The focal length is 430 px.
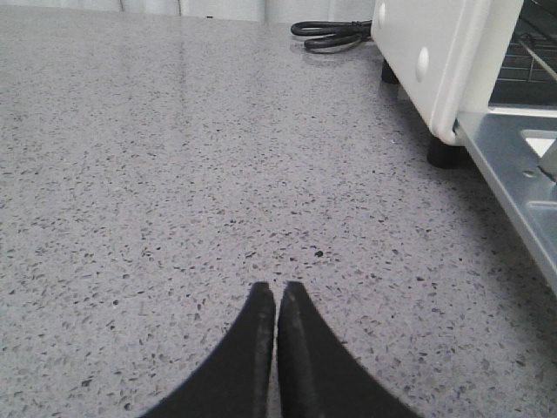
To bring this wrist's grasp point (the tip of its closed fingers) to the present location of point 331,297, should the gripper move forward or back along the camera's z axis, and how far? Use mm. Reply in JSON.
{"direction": "forward", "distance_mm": 66}

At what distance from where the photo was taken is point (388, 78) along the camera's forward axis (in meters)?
0.394

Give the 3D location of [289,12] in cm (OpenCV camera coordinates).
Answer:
(1.4, -23.6, 56.9)

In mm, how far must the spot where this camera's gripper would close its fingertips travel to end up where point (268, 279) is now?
74

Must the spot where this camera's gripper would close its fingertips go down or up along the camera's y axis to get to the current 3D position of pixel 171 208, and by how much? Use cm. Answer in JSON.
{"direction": "up", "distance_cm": 2.4}

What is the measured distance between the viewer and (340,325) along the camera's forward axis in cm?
17.1

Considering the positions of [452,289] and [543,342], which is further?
[452,289]

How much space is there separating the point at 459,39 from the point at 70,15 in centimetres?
51.4

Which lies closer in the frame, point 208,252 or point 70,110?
point 208,252

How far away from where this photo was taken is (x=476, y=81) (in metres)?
0.220

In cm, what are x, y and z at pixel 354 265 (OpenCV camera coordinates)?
(3.5, 3.4, 19.8)

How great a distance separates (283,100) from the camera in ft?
1.165

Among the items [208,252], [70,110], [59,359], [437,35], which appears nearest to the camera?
[59,359]

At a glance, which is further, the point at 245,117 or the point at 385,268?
the point at 245,117

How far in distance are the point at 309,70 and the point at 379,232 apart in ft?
0.808

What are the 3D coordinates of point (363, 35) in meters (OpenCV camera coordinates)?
(0.098, -0.182, 0.502)

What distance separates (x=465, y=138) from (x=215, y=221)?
135mm

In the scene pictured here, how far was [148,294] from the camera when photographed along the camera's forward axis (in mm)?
180

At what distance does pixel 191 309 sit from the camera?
17.5cm

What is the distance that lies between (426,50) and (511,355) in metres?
0.167

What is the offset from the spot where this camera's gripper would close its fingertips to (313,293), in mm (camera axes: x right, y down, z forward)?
(15, 11, 67)

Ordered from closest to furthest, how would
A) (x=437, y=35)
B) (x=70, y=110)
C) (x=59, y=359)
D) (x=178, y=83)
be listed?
(x=59, y=359) → (x=437, y=35) → (x=70, y=110) → (x=178, y=83)

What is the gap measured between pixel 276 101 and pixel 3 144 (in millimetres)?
194

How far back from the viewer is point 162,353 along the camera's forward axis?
0.158 meters

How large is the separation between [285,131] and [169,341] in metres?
0.181

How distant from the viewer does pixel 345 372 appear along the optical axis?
7.2 centimetres

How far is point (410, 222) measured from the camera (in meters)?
0.225
